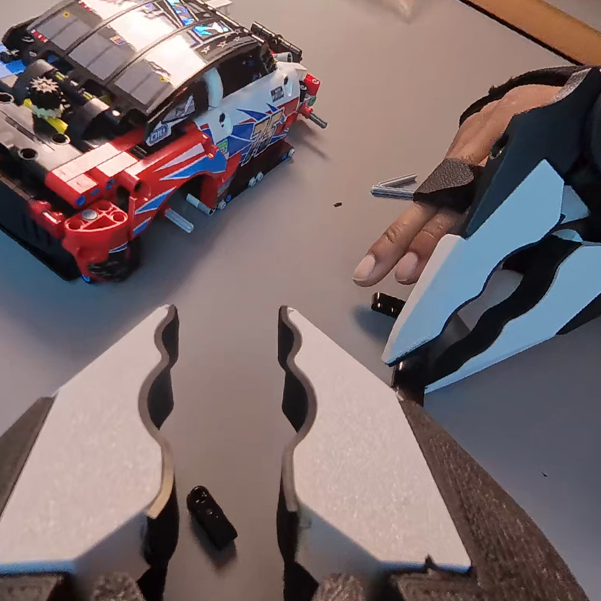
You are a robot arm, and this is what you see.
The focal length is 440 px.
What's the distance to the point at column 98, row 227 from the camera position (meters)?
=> Roughly 0.172 m from the viewpoint.
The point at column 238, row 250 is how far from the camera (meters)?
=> 0.243 m.
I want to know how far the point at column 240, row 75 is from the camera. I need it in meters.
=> 0.262 m, roughly.
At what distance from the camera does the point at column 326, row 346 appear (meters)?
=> 0.114 m or so.
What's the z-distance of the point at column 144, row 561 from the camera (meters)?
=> About 0.064 m.
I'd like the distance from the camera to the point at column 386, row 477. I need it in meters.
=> Approximately 0.077 m.
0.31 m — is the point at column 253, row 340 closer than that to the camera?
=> yes
